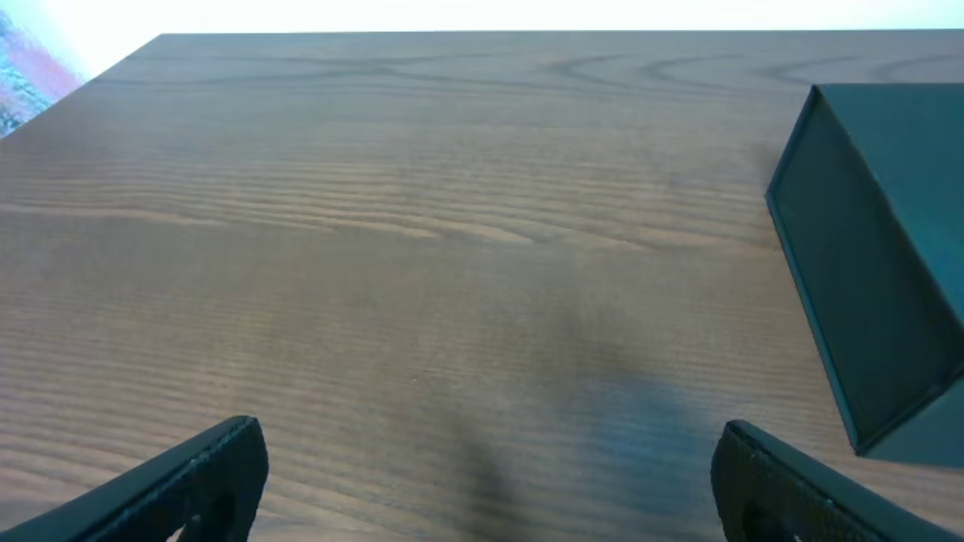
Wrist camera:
how should u move the fingers to reach the box at (865, 194) (side, height, depth) 17.7 cm right, 0.5 cm up, 14.8 cm forward
